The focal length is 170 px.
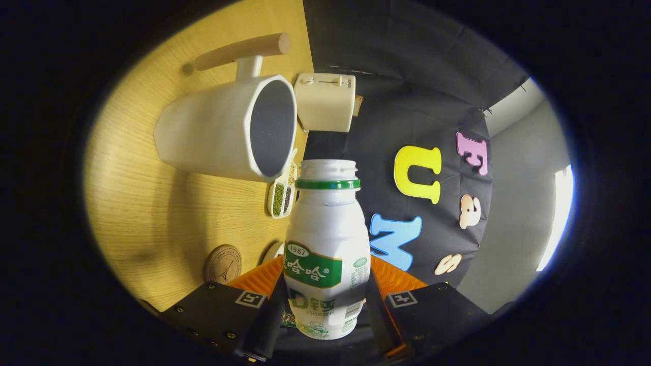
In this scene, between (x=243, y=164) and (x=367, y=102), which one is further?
(x=367, y=102)

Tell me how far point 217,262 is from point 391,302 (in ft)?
0.696

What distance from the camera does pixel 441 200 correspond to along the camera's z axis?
0.720 meters

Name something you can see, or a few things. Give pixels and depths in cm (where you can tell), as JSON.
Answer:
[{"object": "white juice bottle", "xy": [327, 239], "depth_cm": 8.4}, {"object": "white cup", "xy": [229, 127], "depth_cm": 5.9}, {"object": "wooden table", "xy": [153, 203]}, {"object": "narrow white dish", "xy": [282, 195], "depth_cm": 38.2}, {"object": "round cork coaster", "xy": [223, 263], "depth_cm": 17.7}, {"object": "cream toaster-like box", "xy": [325, 101], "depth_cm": 35.3}]

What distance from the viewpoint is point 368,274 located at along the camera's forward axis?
0.325 feet

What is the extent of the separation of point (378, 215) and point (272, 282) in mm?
696

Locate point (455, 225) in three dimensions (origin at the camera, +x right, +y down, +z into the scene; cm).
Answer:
(71.7, 23.0, 71.5)

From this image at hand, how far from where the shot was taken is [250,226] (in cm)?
28.5

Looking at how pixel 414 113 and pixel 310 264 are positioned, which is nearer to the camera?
pixel 310 264

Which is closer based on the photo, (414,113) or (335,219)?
(335,219)

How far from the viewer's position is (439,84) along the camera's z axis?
602mm

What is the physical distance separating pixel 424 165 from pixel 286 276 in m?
0.832

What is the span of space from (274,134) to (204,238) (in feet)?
0.558

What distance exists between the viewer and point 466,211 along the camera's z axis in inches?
28.05

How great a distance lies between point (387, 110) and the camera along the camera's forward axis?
2.365ft

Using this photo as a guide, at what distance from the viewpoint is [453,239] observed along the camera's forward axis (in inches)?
28.13

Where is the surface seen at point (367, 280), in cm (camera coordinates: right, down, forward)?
(2.8, 7.3, 9.9)

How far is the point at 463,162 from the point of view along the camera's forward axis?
28.02 inches
